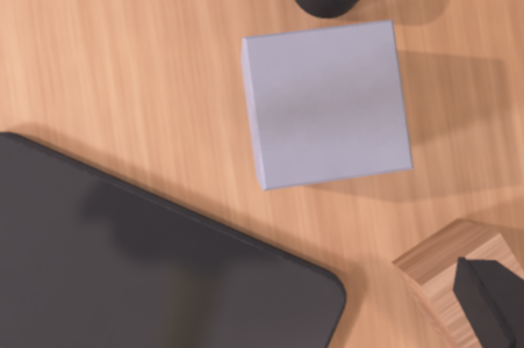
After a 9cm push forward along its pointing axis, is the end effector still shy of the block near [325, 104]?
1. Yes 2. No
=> 2. No
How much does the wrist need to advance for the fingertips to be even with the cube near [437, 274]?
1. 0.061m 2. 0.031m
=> 1. 0.061m
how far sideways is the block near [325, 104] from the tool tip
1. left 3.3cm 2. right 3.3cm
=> 2. right 3.3cm
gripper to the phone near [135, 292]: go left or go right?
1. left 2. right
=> 1. left
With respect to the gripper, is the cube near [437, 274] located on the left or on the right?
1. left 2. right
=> 2. right
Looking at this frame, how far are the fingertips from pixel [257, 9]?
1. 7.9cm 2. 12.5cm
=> 2. 12.5cm
